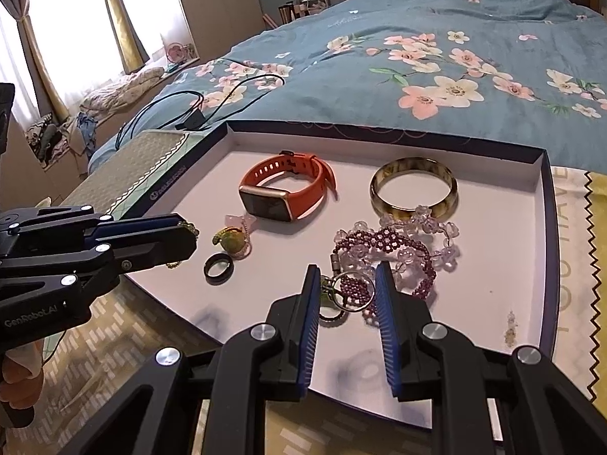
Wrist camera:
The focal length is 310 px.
### If this image were projected onto a see-through screen, is the tray at <501, 293> on the left or right for viewers on the projector's side? Return JSON.
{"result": "right"}

### If a hand at the photo's centre retreats from the tray at <501, 293>, does it go right or left? Return JSON.
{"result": "left"}

